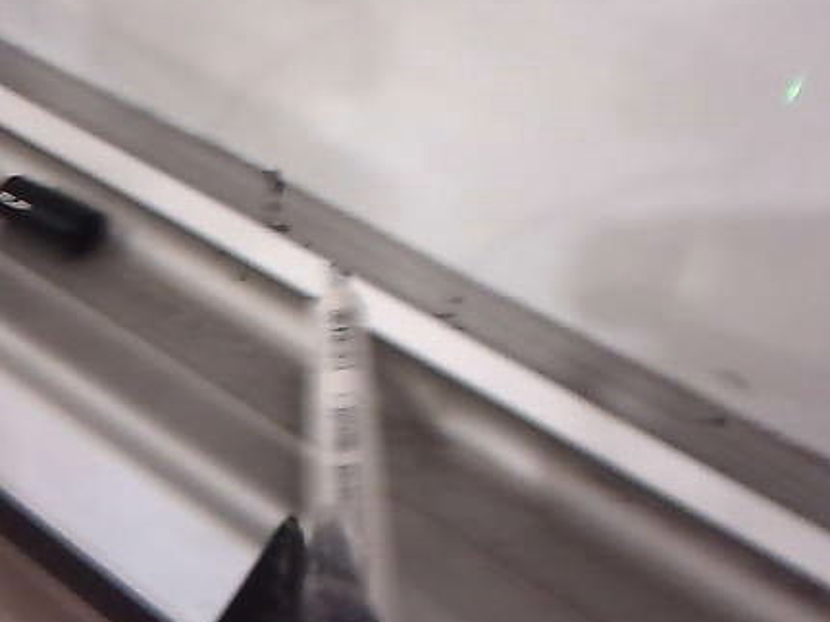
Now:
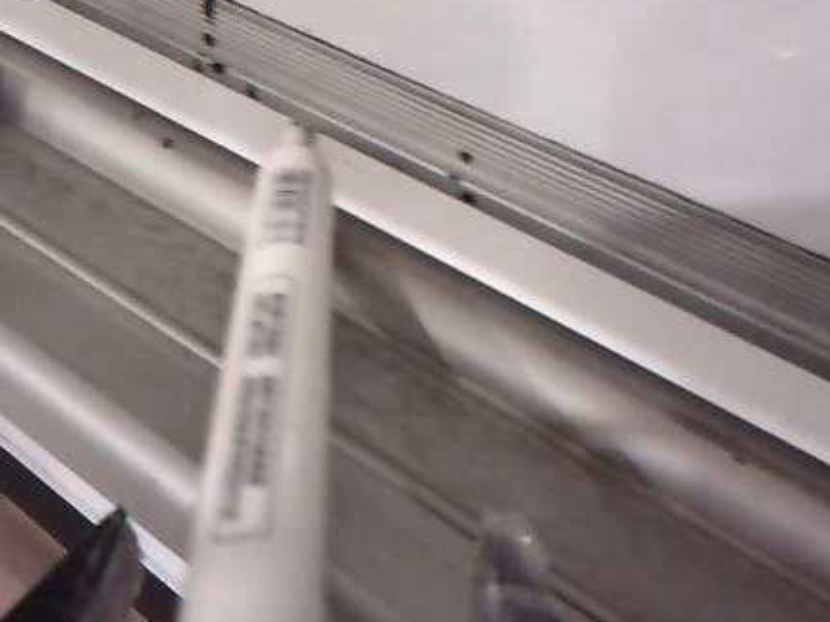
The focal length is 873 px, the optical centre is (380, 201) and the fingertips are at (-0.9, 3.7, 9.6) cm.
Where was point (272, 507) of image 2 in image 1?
[370, 541]
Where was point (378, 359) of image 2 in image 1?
[400, 435]
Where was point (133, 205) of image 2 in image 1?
[220, 323]
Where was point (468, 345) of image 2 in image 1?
[459, 426]
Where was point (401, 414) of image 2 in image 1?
[416, 474]
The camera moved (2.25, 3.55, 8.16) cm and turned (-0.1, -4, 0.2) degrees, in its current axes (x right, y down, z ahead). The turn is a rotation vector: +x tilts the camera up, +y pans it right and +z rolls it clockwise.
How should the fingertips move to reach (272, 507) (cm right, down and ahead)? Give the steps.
Same point in image 1: (370, 541)
Lens distortion: small
Without the rotation = (370, 541) rotated by (0.1, 4, -0.2) degrees = (432, 540)
Parallax in x = 432 - 272 = 160 px
Pixels from centre = 432 - 380 = 52 px
Depth = (focal length * move right - pixels from centre * move ahead) / parallax = (873 * 2.25 - 52 * 8.16) / 160 = (1964.25 - 424.32) / 160 = 1539.93 / 160 = 9.6 cm
Right of the camera = (x - centre x) * depth / focal length = (272 - 380) * 9.6 / 873 = -1.2 cm
Down from the camera = (y - centre y) * depth / focal length = (507 - 201) * 9.6 / 873 = 3.4 cm
Offset = (right, down, depth) - fingertips = (-1.2, 3.4, 9.6) - (-0.9, 3.7, 9.6) = (-0.3, -0.3, 0.0) cm
Would the fingertips close on that exact spot? yes
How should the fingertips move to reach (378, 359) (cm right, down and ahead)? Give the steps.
Same point in image 1: (400, 435)
Lens distortion: small
Without the rotation = (400, 435) rotated by (0.1, 4, -0.2) degrees = (462, 434)
Parallax in x = 462 - 378 = 84 px
Pixels from centre = 462 - 380 = 82 px
Depth = (focal length * move right - pixels from centre * move ahead) / parallax = (873 * 2.25 - 82 * 8.16) / 84 = (1964.25 - 669.12) / 84 = 1295.13 / 84 = 15.4 cm
Right of the camera = (x - centre x) * depth / focal length = (378 - 380) * 15.4 / 873 = 0.0 cm
Down from the camera = (y - centre y) * depth / focal length = (359 - 201) * 15.4 / 873 = 2.8 cm
Offset = (right, down, depth) - fingertips = (0.0, 2.8, 15.4) - (-0.9, 3.7, 9.6) = (0.9, -0.9, 5.8) cm
Would the fingertips close on that exact spot? no
